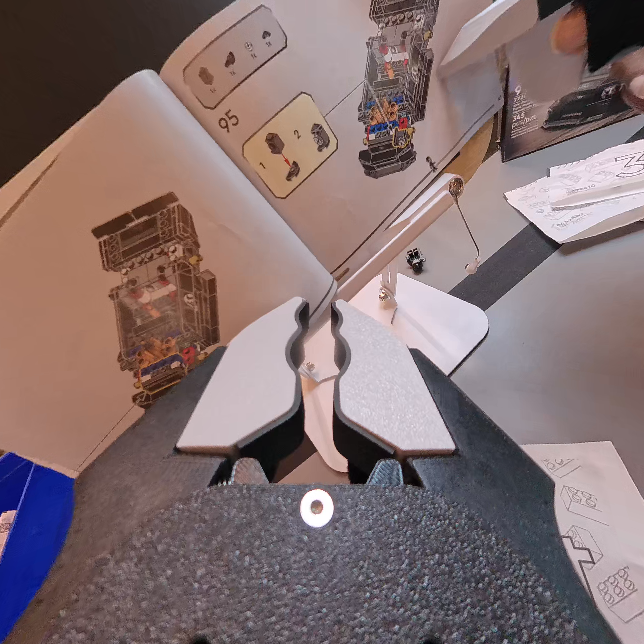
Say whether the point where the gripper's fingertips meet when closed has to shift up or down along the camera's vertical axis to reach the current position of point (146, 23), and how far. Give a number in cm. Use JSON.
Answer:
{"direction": "up", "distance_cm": 11.4}

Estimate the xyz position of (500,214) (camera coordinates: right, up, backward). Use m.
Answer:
(0.234, 0.140, -0.354)

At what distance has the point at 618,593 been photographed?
0.493 ft

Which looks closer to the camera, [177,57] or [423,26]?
[177,57]

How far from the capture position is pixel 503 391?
0.781 ft

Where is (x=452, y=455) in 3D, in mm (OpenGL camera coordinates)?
(30, -31, -62)

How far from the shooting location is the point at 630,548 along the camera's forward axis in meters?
0.155

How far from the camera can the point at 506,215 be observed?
0.348 m

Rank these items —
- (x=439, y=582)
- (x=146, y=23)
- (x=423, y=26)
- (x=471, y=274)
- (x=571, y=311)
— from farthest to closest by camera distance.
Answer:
(x=471, y=274) → (x=571, y=311) → (x=423, y=26) → (x=146, y=23) → (x=439, y=582)

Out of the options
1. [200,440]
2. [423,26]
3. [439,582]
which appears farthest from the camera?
[423,26]

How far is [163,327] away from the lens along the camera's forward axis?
134 millimetres

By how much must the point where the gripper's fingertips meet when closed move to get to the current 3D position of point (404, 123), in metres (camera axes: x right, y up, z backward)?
(0.050, 0.107, -0.016)

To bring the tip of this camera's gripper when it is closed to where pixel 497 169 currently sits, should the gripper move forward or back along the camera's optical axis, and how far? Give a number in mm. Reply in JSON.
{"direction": "forward", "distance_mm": 263}

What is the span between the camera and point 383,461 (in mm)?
60

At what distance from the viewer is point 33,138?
11.0 centimetres

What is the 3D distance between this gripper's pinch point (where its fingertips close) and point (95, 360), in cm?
11.3

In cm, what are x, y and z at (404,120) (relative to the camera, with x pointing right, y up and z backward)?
(4.8, 11.8, -15.9)

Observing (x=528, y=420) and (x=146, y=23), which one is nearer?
(x=146, y=23)

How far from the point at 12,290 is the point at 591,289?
408 mm

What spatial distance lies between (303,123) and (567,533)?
0.289 meters

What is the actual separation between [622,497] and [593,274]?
0.194m

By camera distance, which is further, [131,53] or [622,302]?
[622,302]

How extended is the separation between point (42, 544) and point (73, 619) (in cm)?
41.7

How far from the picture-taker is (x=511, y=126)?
36.5 centimetres

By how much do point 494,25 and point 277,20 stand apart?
10.9 cm

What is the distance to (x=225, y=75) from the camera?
0.396 ft

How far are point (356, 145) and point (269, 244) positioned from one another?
7.8 centimetres
